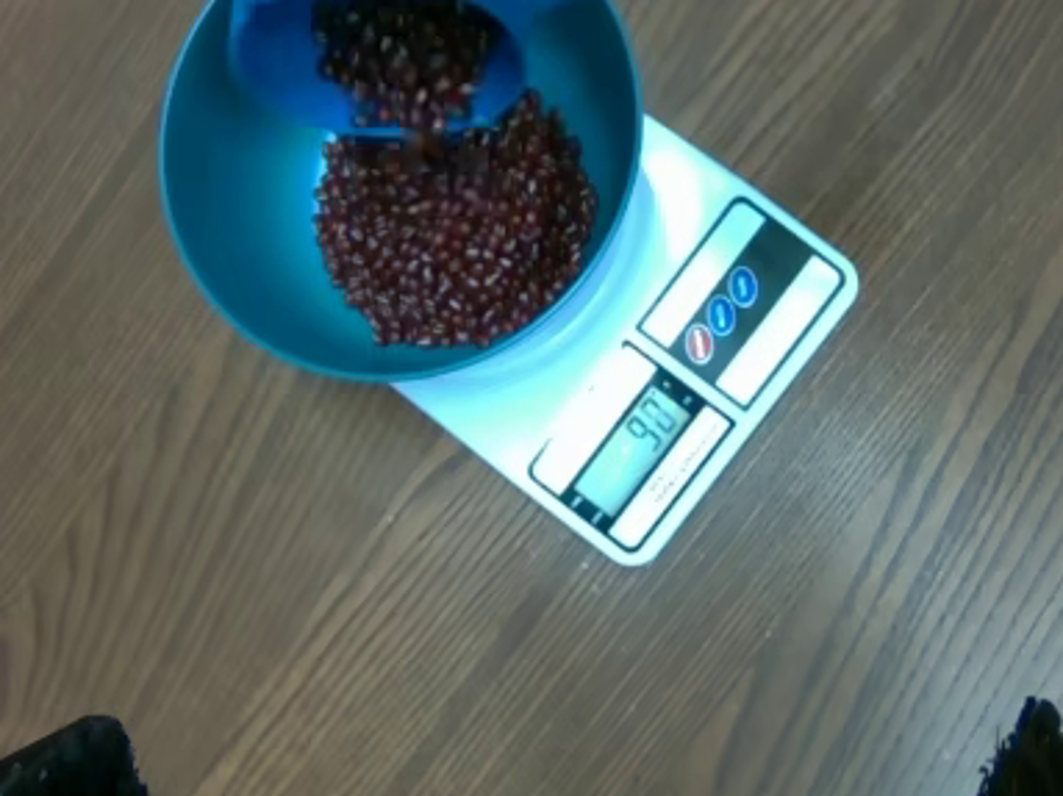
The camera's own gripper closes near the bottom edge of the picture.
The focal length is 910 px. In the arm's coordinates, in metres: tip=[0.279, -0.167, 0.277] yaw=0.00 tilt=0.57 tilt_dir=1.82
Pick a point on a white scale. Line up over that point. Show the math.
White scale: pixel (611, 411)
Spot straight below the gripper: (681, 596)
Error right in the picture ≈ -0.027 m
Error up in the picture ≈ 0.075 m
Picture right, in the arm's axes = (cos(yaw), sin(yaw)) = (cos(0.00), sin(0.00)) = (1.000, 0.000)
Picture up, in the arm's axes = (-sin(yaw), cos(yaw)) = (0.000, 1.000)
Move = error right × picture right + error up × picture up = -0.027 × (1.000, 0.000) + 0.075 × (0.000, 1.000) = (-0.027, 0.075) m
Target = tip + move = (0.279, -0.167) + (-0.027, 0.075) = (0.252, -0.092) m
Distance to move = √((-0.027)² + 0.075²) = 0.080 m
Lined up before moving (within 0.02 m)? 0.080 ≥ 0.02, so no
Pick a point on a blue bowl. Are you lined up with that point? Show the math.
Blue bowl: pixel (240, 159)
Spot straight below the gripper: (681, 596)
Error right in the picture ≈ -0.161 m
Error up in the picture ≈ 0.164 m
Picture right, in the arm's axes = (cos(yaw), sin(yaw)) = (cos(0.00), sin(0.00)) = (1.000, 0.000)
Picture up, in the arm's axes = (-sin(yaw), cos(yaw)) = (0.000, 1.000)
Move = error right × picture right + error up × picture up = -0.161 × (1.000, 0.000) + 0.164 × (0.000, 1.000) = (-0.161, 0.164) m
Target = tip + move = (0.279, -0.167) + (-0.161, 0.164) = (0.118, -0.003) m
Distance to move = √((-0.161)² + 0.164²) = 0.230 m
Lined up (within 0.02 m)? 0.230 ≥ 0.02, so no
